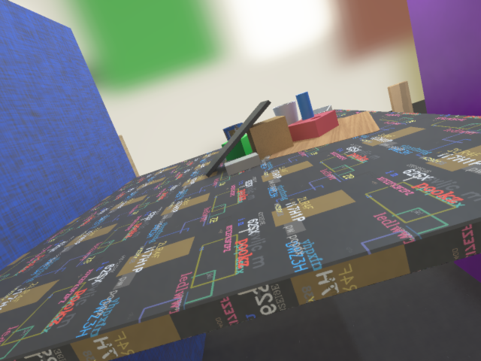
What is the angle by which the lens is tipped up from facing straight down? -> 76°
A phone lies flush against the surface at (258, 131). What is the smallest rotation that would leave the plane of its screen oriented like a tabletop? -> 90°
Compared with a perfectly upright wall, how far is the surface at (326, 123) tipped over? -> 0°
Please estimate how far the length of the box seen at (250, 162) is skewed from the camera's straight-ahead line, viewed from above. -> 89°
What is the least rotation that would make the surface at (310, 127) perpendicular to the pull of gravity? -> 90°
